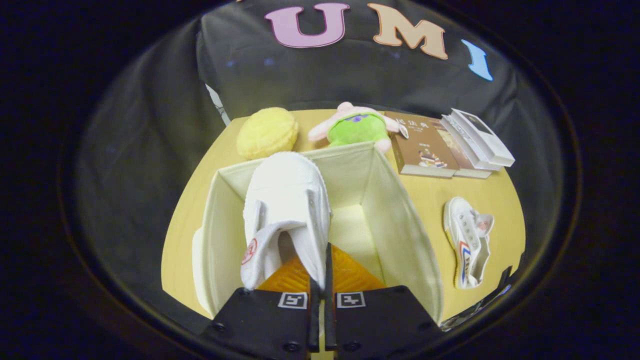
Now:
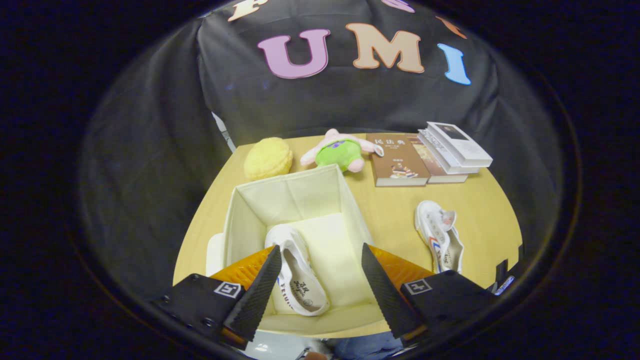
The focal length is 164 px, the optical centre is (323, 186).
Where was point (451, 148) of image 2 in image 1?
[478, 141]
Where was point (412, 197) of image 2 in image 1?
[438, 190]
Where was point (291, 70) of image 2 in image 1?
[301, 40]
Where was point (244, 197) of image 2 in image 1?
[230, 184]
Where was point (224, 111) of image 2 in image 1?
[220, 82]
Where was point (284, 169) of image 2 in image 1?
[287, 145]
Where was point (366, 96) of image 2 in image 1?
[384, 73]
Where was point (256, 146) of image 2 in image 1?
[253, 117]
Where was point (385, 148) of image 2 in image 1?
[409, 130]
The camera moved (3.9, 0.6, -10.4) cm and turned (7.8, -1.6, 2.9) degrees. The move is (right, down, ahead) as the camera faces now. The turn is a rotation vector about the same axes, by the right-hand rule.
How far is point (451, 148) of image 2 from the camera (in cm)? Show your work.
Match in image 1: (478, 141)
Lens distortion: too large to triangulate
Depth ~ 42.9 cm
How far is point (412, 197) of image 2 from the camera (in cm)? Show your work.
Match in image 1: (438, 190)
Lens distortion: too large to triangulate
Depth ~ 42.5 cm
